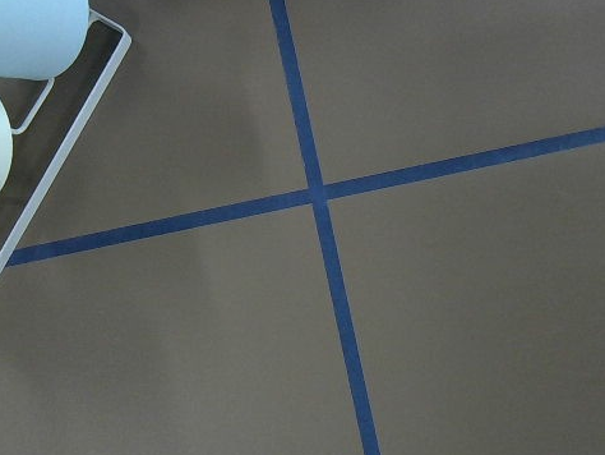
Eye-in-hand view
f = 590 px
[request] How far does the spot at (x=532, y=349) lie from the point of view of this shot?
a. 0.260 m b. 0.389 m
[reply] b. 0.389 m
[request] How far does the spot at (x=485, y=358) lie from the point of view of this shot?
a. 0.748 m b. 0.388 m
[reply] b. 0.388 m
[request] How far does the spot at (x=245, y=74) lie from the point of view of this shot?
a. 0.214 m b. 0.393 m
[reply] b. 0.393 m
